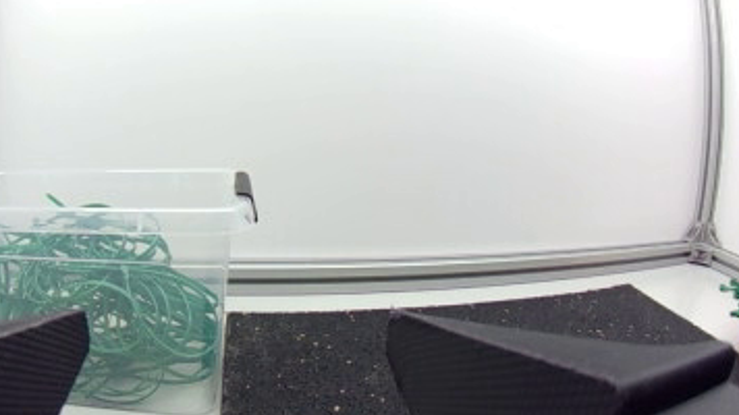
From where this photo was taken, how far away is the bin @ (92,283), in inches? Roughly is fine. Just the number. 11
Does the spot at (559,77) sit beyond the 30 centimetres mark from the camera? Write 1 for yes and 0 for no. 1
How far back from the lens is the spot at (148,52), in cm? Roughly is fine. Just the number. 53
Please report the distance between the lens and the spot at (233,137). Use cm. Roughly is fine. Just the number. 59
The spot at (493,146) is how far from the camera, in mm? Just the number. 692
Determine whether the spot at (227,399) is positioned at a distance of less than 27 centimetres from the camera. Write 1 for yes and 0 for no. 0
